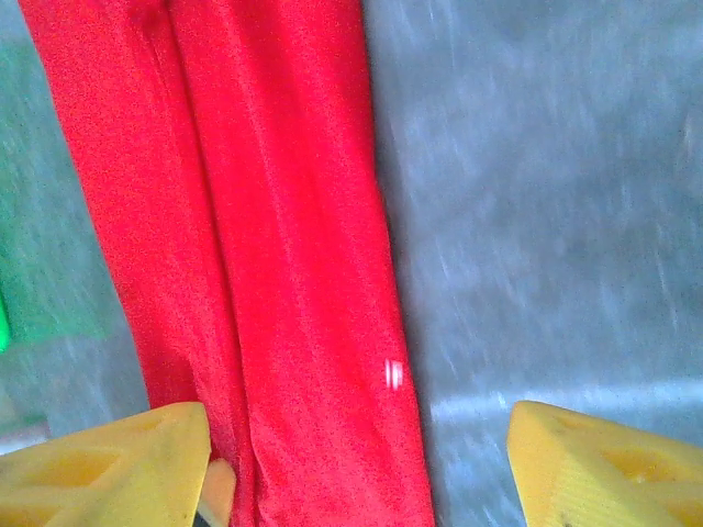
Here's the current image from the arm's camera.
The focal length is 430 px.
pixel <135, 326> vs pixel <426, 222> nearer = pixel <426, 222>
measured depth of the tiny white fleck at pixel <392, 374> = 8.0 inches
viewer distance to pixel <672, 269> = 5.5 inches
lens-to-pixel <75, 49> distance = 10.5 inches
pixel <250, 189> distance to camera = 8.8 inches
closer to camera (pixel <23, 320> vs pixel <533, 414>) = pixel <533, 414>
